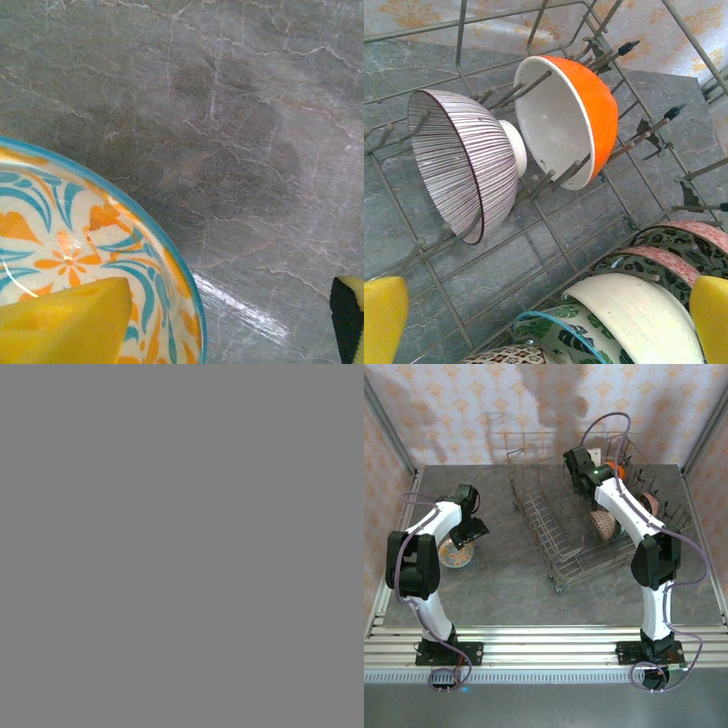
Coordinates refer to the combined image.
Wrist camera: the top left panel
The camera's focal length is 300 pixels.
would 10mm of forward travel leave the gripper short of the bowl at (67, 250)
(yes/no)

Yes

Relative to my fingertips, how far to the side is the bowl at (67, 250)? Roughly is fine.

65mm left

